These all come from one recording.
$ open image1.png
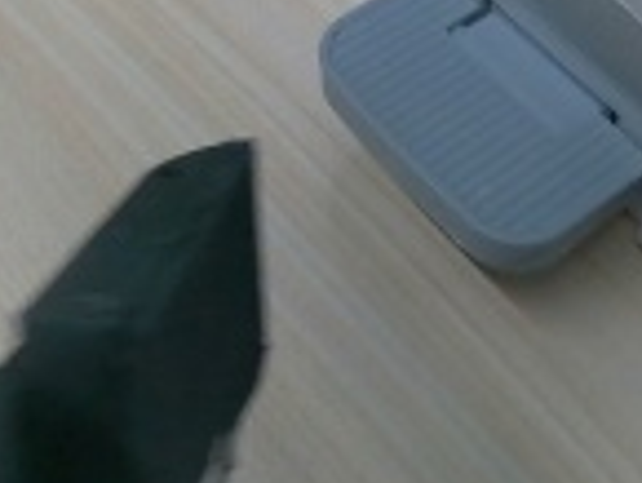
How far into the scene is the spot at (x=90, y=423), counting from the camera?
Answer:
7.1 cm
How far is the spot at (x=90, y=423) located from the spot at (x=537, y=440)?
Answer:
13.3 cm
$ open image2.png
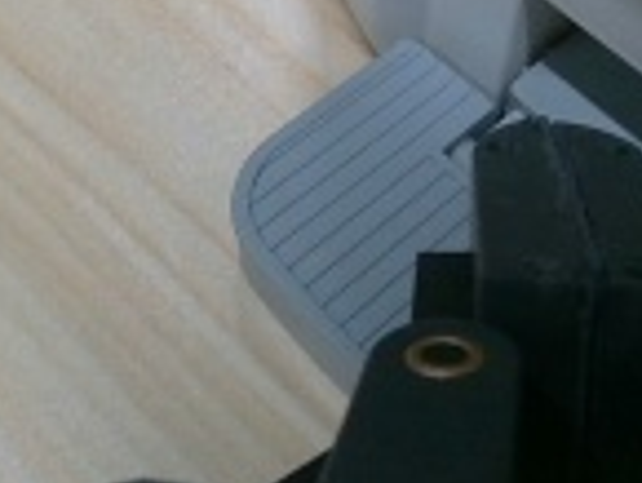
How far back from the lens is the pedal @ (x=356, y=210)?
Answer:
11.3 cm
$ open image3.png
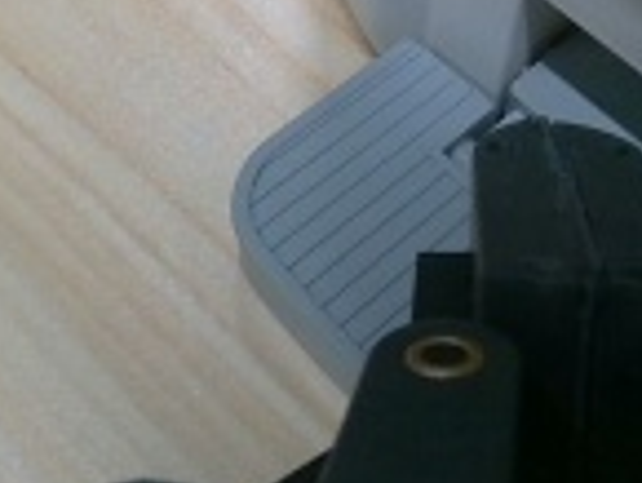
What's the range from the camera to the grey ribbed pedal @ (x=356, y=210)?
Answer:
11.3 cm
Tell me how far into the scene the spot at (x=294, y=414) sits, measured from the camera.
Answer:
11.4 cm
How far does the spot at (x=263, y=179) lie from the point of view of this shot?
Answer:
11.5 cm
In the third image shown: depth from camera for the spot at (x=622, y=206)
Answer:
8.3 cm
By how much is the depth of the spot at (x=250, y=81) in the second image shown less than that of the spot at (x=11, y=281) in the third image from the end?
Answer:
7.5 cm
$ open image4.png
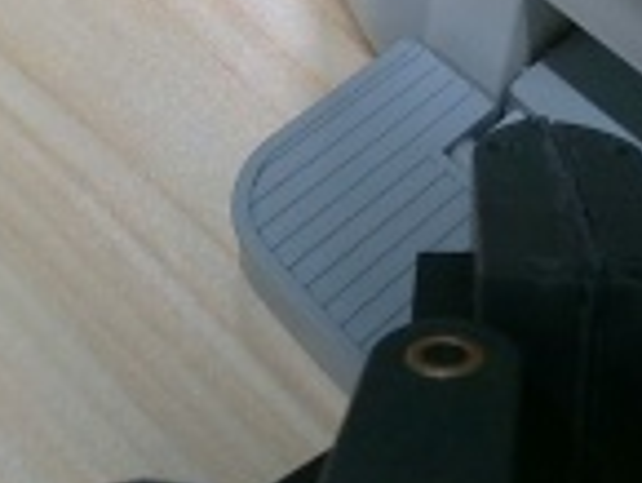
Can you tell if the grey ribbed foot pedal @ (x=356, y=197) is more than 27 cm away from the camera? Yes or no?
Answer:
No
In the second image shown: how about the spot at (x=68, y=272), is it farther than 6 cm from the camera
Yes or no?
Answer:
Yes
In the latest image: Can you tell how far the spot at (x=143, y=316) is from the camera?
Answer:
12.0 cm
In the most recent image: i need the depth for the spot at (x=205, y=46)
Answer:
14.2 cm
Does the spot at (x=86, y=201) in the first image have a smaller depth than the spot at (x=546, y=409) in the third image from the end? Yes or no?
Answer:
No
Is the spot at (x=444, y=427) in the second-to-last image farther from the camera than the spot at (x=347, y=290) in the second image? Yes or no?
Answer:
No
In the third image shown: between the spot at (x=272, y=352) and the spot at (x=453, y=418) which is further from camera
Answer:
The spot at (x=272, y=352)
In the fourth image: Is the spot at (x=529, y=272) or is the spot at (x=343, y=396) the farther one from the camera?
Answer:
The spot at (x=343, y=396)
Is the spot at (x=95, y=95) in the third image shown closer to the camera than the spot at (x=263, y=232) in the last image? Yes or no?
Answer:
No
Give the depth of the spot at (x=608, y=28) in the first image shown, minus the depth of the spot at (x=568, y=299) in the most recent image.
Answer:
9.1 cm
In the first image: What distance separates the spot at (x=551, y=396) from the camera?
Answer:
19.2 cm
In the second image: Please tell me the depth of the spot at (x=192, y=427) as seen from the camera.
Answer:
11.3 cm
